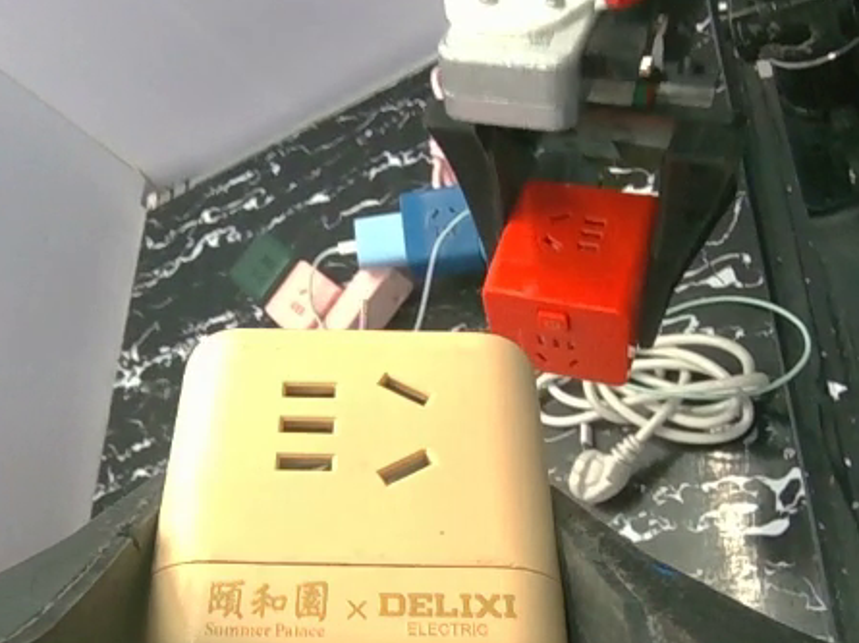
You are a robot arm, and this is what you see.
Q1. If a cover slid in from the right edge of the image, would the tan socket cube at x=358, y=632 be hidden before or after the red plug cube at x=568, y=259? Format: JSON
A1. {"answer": "after"}

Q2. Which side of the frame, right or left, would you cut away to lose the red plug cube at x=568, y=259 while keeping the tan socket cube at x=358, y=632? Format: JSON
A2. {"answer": "right"}

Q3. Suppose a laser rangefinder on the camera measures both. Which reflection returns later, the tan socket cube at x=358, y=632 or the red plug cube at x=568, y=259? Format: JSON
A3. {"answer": "the red plug cube"}

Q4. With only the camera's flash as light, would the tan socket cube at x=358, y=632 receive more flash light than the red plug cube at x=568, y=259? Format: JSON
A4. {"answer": "yes"}

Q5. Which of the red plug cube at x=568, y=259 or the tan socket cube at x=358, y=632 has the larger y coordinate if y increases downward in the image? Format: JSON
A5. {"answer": "the tan socket cube"}

